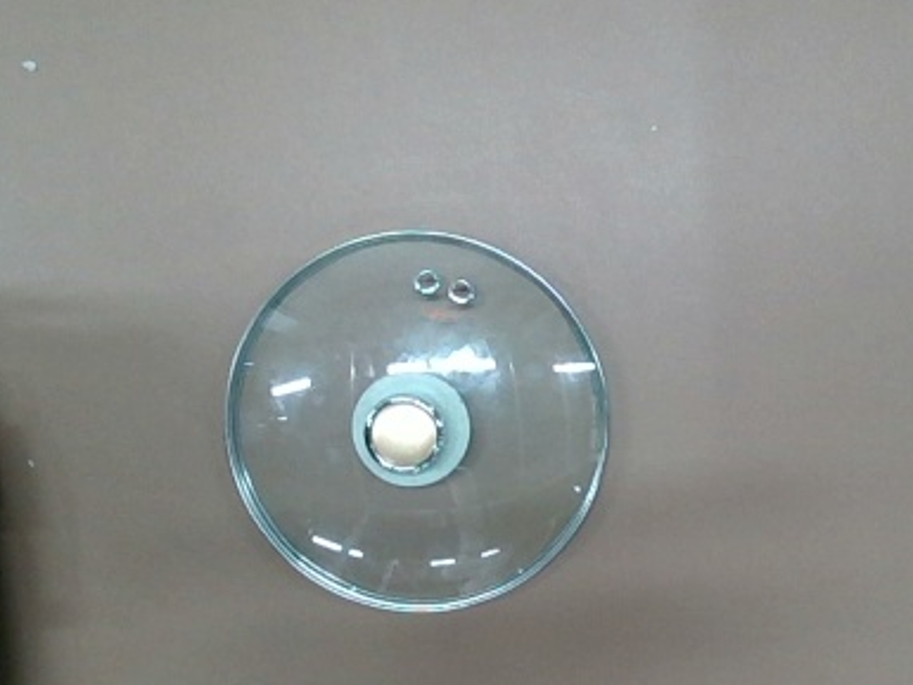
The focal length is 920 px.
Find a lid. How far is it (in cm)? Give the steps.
Pixel: (420, 389)
Opposite edges: (417, 231), (417, 610)
Apparent size = 610 - 231 = 379 px
Real size ~ 24.0 cm
Depth = focal length * real size / apparent size = 920 * 24.0 / 379 = 58.3 cm
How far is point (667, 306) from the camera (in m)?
0.571
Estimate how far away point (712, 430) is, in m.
0.579
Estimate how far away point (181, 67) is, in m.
0.555
